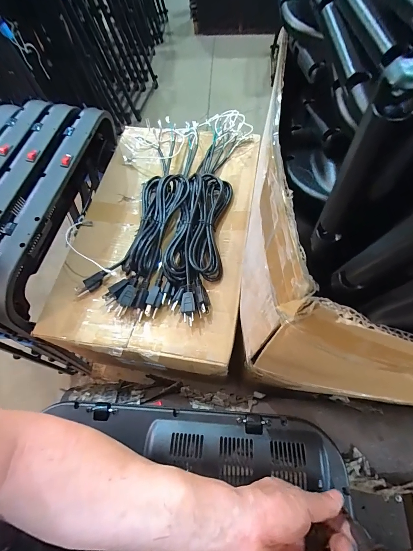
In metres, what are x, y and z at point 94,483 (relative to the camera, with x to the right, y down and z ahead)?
(-0.113, 0.210, 0.285)

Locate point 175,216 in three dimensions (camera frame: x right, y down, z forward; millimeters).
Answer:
(-64, -124, 588)

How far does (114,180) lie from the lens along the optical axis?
0.650 meters

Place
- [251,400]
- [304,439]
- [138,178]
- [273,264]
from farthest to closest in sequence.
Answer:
[138,178] → [251,400] → [304,439] → [273,264]

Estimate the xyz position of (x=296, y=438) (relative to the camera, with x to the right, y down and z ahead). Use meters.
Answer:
(0.127, 0.231, 0.399)

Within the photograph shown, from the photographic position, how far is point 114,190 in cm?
64.0

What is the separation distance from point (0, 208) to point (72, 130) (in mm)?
212

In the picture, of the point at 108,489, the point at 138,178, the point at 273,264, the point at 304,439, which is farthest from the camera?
the point at 138,178

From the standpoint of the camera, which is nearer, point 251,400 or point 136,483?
point 136,483

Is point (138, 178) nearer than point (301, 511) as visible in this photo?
No

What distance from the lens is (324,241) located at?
0.177m

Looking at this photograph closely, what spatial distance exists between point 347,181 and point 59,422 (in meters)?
0.369

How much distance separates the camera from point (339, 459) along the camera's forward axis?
1.261 feet

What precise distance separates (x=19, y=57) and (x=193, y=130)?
5.118 feet

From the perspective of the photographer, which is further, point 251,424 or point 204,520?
point 251,424

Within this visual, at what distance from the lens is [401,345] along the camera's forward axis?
6.84 inches

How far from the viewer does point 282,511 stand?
0.288 meters

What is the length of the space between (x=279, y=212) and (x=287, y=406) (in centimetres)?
38.0

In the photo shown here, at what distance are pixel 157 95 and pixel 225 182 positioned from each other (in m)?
2.168

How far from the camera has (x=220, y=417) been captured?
424mm

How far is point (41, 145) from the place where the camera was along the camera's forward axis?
536 mm

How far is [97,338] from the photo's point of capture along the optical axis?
0.471 meters

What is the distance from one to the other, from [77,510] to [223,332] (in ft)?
0.914
